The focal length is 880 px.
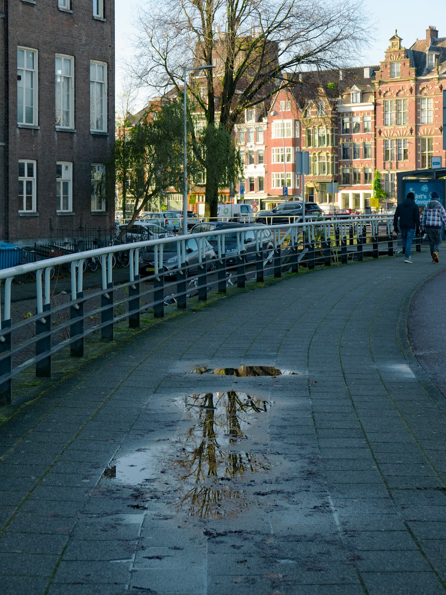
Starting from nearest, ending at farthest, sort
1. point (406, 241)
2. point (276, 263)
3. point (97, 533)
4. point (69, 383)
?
point (97, 533), point (69, 383), point (276, 263), point (406, 241)

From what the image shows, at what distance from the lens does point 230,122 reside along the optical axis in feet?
139

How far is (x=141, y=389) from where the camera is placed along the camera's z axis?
757cm

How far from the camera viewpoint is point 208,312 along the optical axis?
512 inches

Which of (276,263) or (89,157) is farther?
(89,157)

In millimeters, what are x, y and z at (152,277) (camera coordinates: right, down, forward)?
(-930, -265, 11609)

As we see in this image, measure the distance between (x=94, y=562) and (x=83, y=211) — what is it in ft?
107

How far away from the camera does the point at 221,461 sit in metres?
5.41

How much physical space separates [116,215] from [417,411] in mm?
59263

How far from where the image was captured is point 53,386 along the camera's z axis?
7566 mm

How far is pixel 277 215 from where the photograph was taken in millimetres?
58940

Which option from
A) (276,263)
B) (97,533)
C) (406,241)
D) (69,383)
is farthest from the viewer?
(406,241)

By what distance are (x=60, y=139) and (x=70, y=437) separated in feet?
96.9

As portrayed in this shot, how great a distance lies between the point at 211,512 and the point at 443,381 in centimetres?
401

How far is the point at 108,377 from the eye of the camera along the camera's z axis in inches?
315

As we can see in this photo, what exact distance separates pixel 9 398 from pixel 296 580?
3.72 meters

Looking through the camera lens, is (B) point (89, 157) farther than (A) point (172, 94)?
No

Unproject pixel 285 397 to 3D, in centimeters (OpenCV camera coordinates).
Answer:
(52, 83, 734)

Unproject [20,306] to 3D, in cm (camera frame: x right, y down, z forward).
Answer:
(-171, 8, 743)

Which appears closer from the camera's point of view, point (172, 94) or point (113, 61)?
point (113, 61)

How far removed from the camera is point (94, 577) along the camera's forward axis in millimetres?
3705

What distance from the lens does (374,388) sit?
25.0 feet

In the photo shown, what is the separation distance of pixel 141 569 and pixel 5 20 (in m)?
30.2
